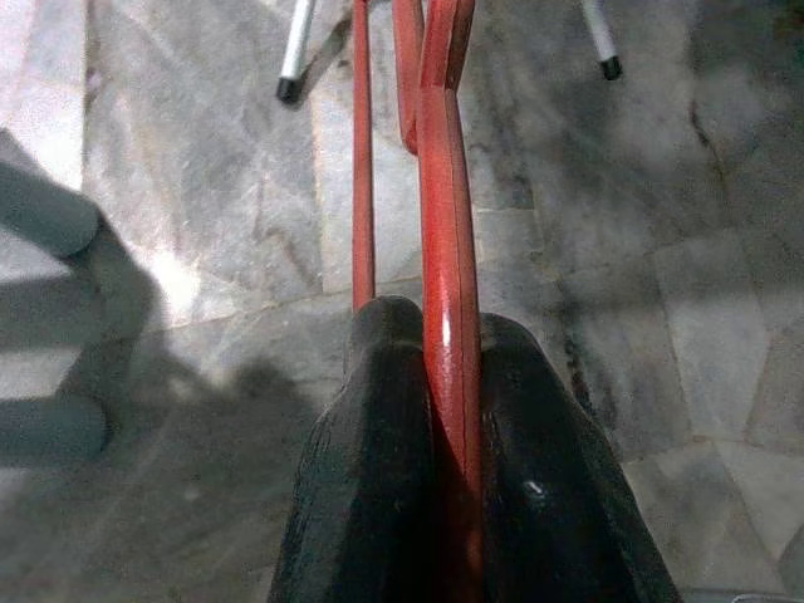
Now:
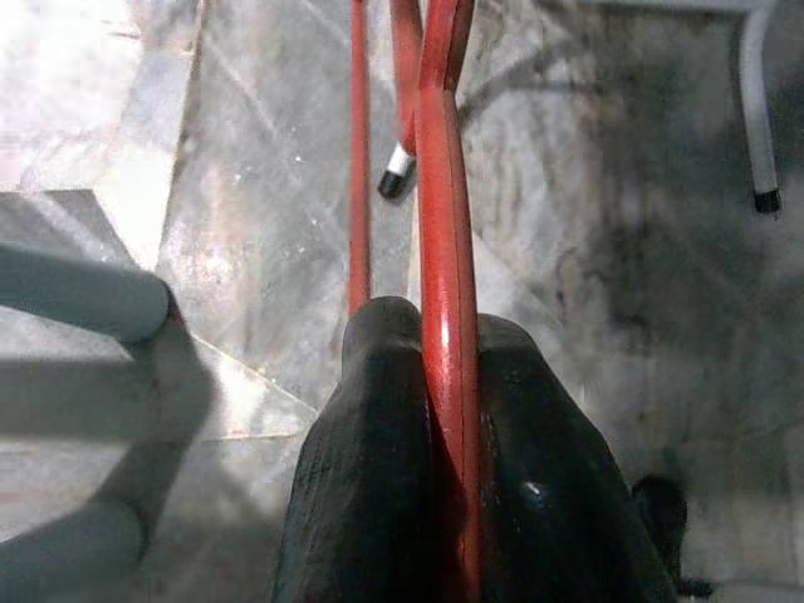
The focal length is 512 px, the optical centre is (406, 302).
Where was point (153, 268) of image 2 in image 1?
[79, 189]
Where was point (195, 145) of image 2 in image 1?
[101, 79]
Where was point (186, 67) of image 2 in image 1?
[81, 10]
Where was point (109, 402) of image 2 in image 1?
[55, 313]
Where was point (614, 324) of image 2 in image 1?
[500, 185]
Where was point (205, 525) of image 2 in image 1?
[162, 405]
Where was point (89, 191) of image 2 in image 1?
[4, 130]
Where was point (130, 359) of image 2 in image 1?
[68, 273]
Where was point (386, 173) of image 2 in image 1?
[281, 81]
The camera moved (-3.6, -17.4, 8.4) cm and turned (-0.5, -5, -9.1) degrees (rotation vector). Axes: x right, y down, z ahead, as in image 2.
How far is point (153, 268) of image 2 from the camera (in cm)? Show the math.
Same point in image 1: (79, 189)
Lens distortion: small
Without the rotation = (79, 189) rotated by (0.5, 5, 9.1) degrees = (159, 145)
Parallax in y = 145 - 268 = -123 px
Pixels from centre = 145 - 302 = -157 px
Depth = (focal length * move down - pixels from centre * move ahead) / parallax = (512 * (-17.4) - (-157) * 8.4) / (-123) = (-8908.8 - (-1318.8)) / (-123) = -7590 / (-123) = 61.7 cm
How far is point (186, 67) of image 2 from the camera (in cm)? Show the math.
Same point in image 1: (81, 10)
Lens distortion: small
Without the rotation = (81, 10) rotated by (0.5, 5, 9.1) degrees = (186, -25)
Parallax in y = -25 - 67 = -92 px
Pixels from centre = -25 - 302 = -327 px
Depth = (focal length * move down - pixels from centre * move ahead) / parallax = (512 * (-17.4) - (-327) * 8.4) / (-92) = (-8908.8 - (-2746.8)) / (-92) = -6162 / (-92) = 67.0 cm
